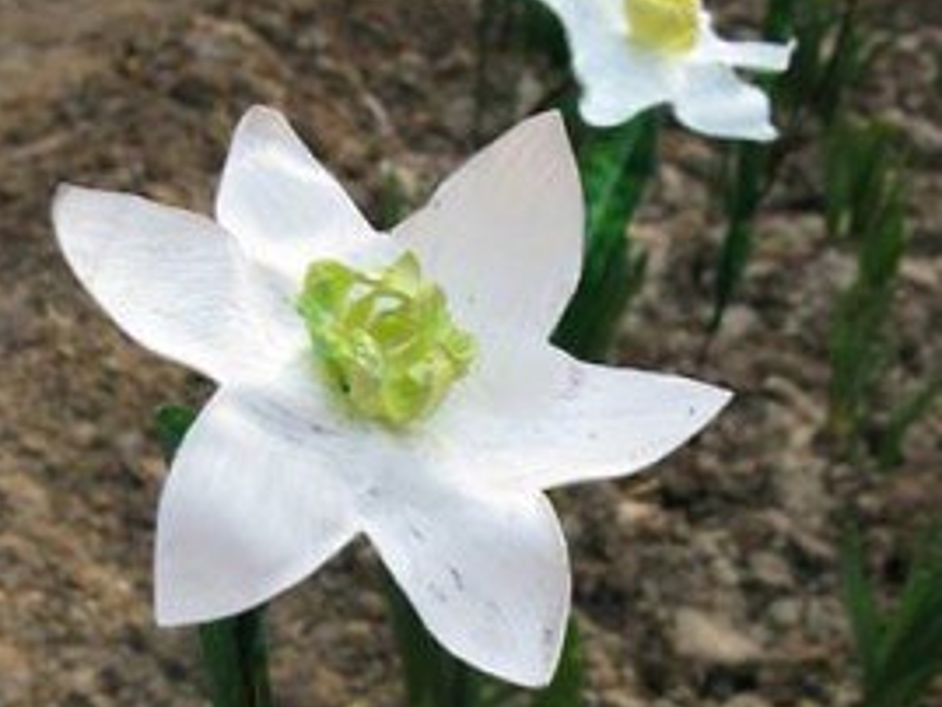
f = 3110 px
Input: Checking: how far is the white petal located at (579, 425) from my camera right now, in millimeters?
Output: Looks like 520mm.
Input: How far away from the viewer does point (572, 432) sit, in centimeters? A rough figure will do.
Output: Estimated at 52cm.
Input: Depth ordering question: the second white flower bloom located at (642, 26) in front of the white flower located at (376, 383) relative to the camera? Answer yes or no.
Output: No
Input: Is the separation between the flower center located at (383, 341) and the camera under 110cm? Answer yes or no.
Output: Yes
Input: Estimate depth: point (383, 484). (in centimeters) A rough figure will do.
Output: About 51cm from the camera.
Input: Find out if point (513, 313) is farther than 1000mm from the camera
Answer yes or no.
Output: No
